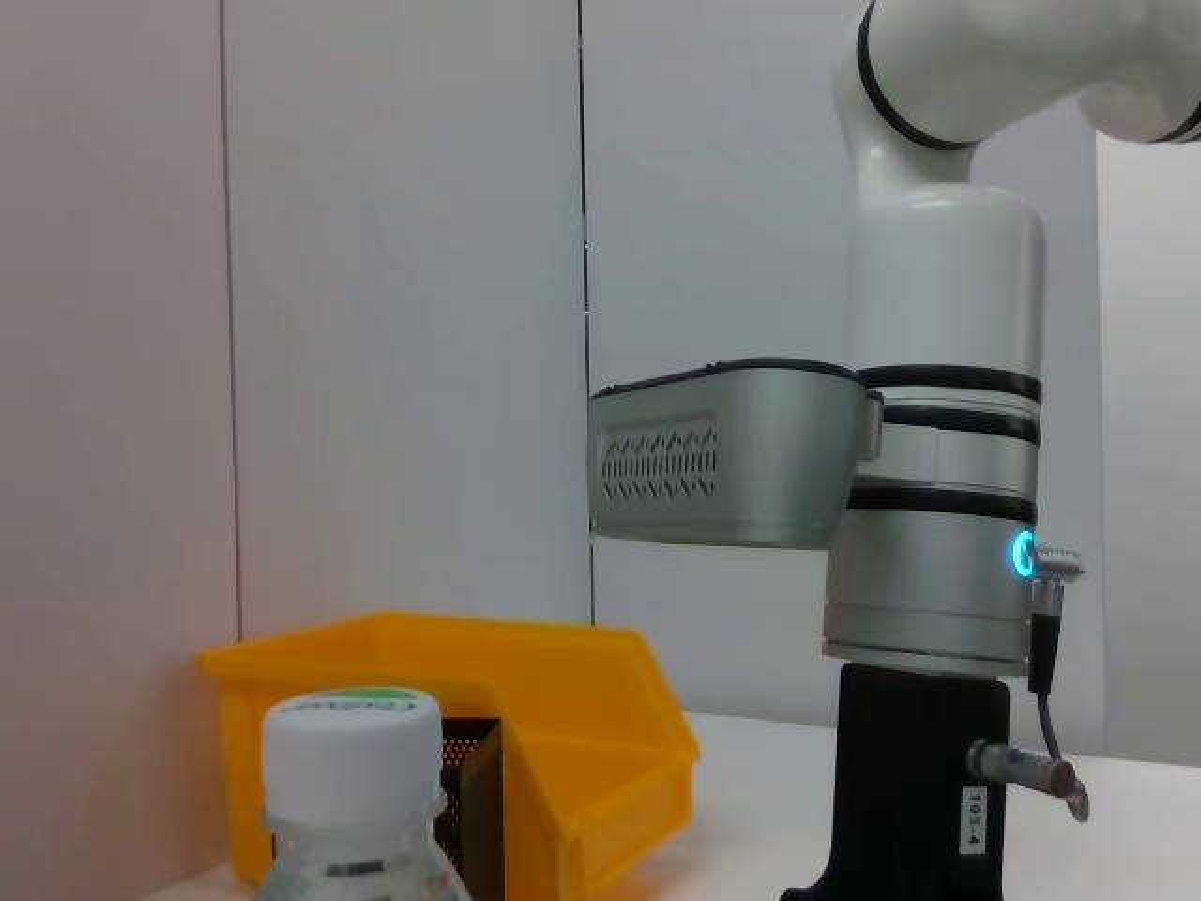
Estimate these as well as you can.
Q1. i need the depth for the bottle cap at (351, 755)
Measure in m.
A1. 0.193 meters

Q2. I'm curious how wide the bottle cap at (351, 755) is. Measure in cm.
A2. 3.1 centimeters

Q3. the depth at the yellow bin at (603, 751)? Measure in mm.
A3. 608 millimeters

